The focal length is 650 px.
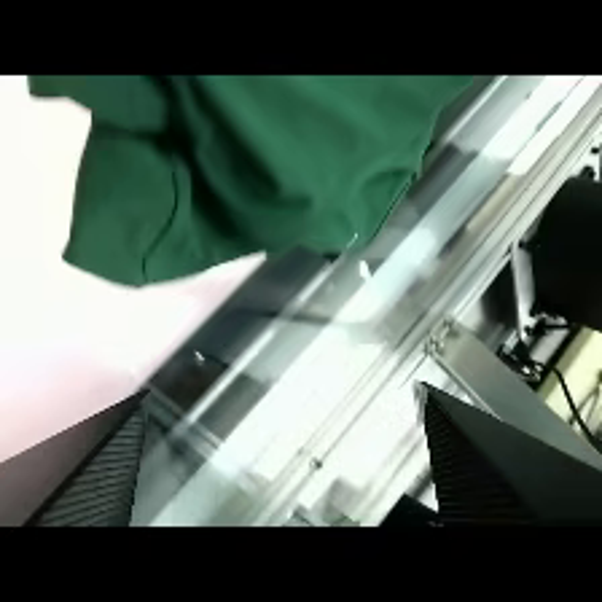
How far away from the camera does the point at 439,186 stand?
467 mm

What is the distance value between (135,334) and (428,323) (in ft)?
0.880

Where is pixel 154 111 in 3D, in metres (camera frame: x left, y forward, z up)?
(0.052, 0.267, 0.083)

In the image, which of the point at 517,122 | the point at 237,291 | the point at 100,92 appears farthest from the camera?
the point at 517,122

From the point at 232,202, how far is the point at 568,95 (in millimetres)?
393

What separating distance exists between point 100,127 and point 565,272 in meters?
0.447

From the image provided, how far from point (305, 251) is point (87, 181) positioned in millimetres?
166

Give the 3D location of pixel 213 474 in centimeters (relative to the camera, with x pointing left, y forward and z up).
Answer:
(4.1, 40.1, -10.1)

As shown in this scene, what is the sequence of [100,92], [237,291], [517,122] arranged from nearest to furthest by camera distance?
[100,92]
[237,291]
[517,122]

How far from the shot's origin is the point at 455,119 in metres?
0.467

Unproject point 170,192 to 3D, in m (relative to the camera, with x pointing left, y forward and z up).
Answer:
(0.049, 0.291, 0.054)

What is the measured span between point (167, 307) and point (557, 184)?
0.393m

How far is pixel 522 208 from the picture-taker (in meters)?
0.557

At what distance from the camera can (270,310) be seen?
395 millimetres

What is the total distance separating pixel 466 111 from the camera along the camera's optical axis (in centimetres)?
47.1

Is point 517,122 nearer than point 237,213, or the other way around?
point 237,213

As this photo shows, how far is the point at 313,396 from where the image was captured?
446 mm

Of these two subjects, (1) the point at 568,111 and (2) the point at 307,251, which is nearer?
(2) the point at 307,251

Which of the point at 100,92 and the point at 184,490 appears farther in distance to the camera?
the point at 184,490

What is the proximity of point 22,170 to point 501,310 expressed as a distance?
18.63 inches

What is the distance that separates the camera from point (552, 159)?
1.896 feet

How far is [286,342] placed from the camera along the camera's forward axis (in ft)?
1.353

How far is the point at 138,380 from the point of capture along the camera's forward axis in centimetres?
33.7
